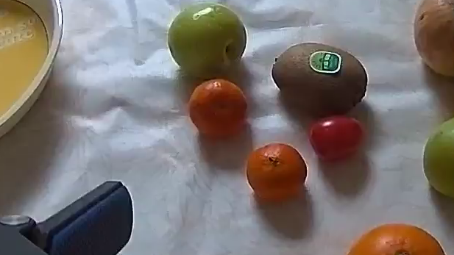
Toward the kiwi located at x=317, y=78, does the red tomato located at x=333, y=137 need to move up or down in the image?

Up

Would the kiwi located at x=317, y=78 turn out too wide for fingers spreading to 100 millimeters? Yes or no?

No

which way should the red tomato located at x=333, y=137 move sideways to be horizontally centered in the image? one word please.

Left

